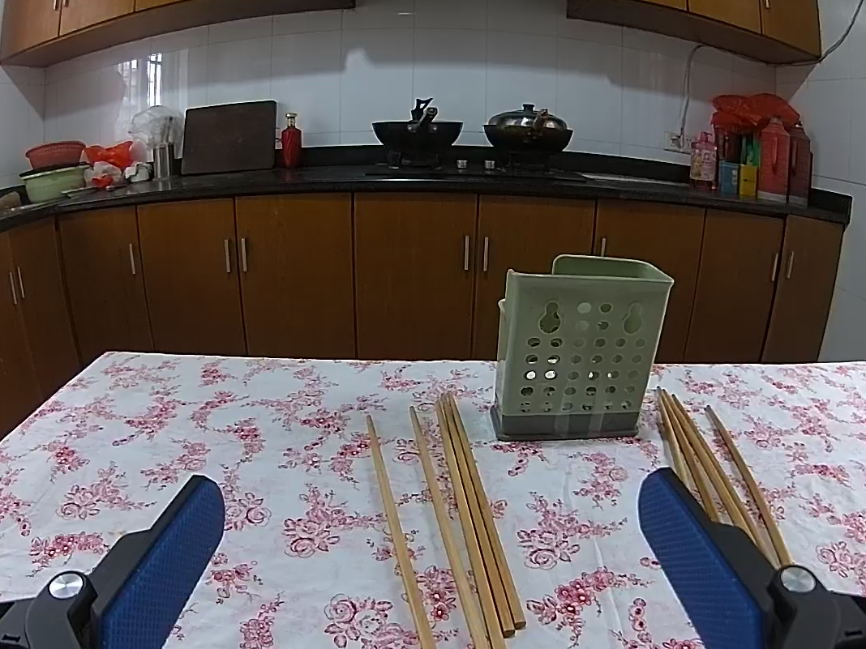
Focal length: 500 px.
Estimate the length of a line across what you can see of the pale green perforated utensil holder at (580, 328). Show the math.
Real span ≈ 15.4 cm
Edge pixels: (576, 437), (588, 256)
Apparent span = √((588 - 576)² + (437 - 256)²) = 181 px
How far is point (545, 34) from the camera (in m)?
1.77
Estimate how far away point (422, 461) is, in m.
0.37
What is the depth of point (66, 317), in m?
1.50
